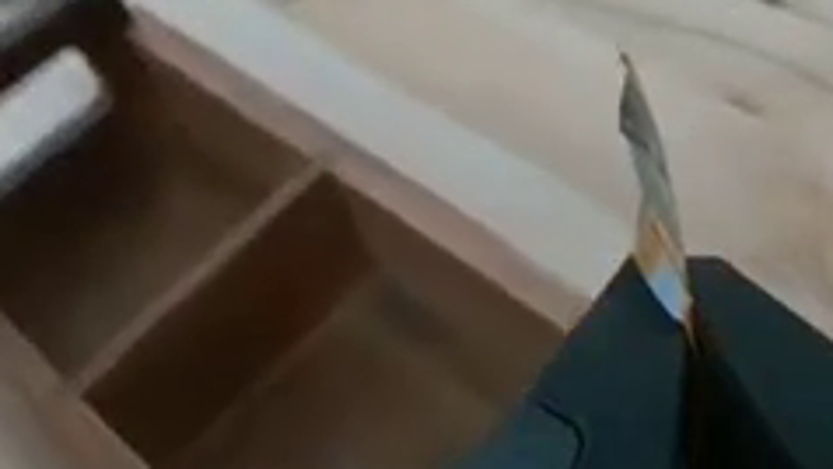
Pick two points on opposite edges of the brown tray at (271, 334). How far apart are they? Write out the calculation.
Physical span ≈ 7.9 cm
Opposite edges: (68, 442), (298, 113)
Apparent span = √((298 - 68)² + (442 - 113)²) = 401 px
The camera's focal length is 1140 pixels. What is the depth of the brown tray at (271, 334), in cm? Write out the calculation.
Depth = focal length × physical span / apparent span = 1140 × 7.9 / 401 = 22.5 cm
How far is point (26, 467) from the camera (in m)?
0.253
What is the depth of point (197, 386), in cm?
23.3
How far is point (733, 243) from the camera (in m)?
0.263
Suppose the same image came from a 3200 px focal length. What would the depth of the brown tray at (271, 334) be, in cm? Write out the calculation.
Depth = focal length × physical span / apparent span = 3200 × 7.9 / 401 = 63.0 cm
